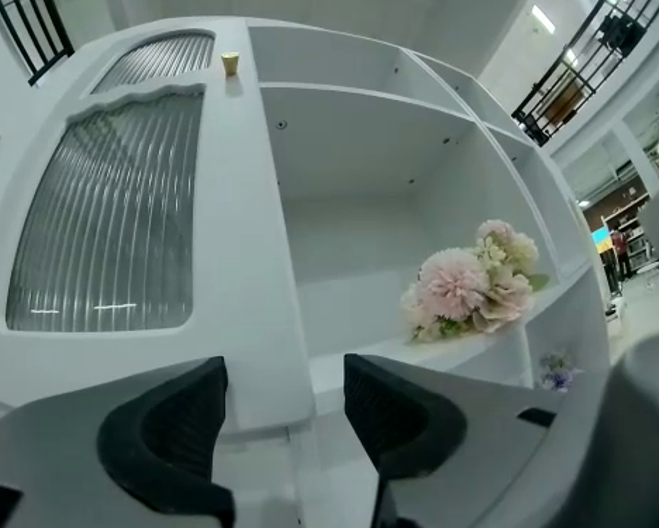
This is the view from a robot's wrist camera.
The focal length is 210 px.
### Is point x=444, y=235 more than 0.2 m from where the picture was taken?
yes

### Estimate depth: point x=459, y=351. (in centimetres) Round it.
It's roughly 16 cm from the lens.

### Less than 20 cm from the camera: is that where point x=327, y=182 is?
no

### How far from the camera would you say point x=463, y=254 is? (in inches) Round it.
I'd estimate 7 in.

